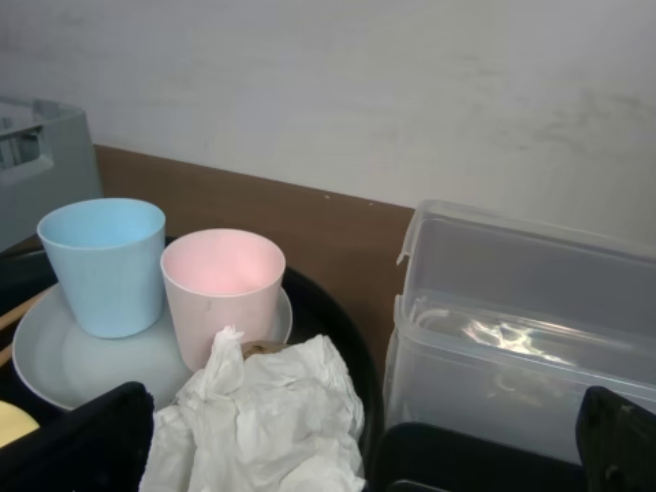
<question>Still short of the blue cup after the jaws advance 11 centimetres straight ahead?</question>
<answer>Yes.</answer>
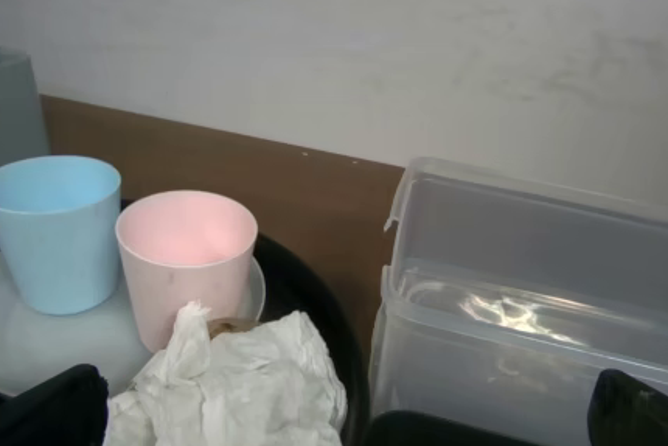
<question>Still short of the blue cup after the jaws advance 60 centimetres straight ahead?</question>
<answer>No.</answer>
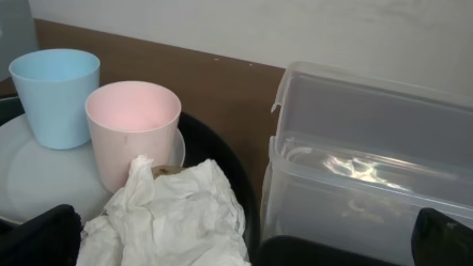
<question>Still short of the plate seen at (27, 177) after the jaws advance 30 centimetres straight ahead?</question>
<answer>No.</answer>
